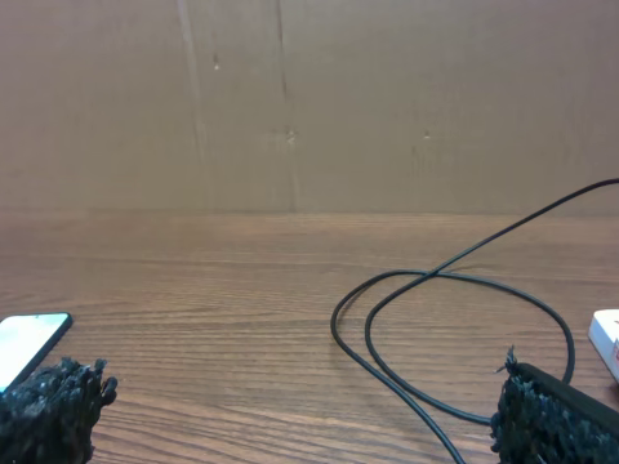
- Give me the depth of the phone at (4, 358). No need to be exact. Reply in plain English.
- It's 386 mm away.
- For alignment with the phone at (4, 358), is a rightward move of the end effector required? Reply YES or NO.
- NO
